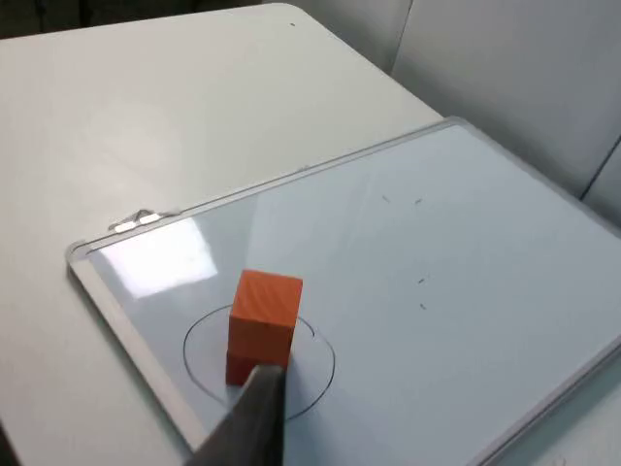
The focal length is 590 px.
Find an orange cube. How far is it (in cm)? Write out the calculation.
Position in the image: (264, 315)
Endpoints: (229, 324), (292, 336)
Size in the image = sqrt((292 - 229)^2 + (336 - 324)^2) = 64 px
Physical size: about 4.8 cm
Distance = focal length * physical size / size in the image = 590 * 4.8 / 64 = 44.2 cm
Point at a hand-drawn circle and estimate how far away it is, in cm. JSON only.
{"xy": [313, 358], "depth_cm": 53.8}
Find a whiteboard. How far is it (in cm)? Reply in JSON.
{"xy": [460, 305], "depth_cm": 61.7}
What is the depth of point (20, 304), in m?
0.534
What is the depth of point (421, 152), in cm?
80.8
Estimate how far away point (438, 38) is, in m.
0.930
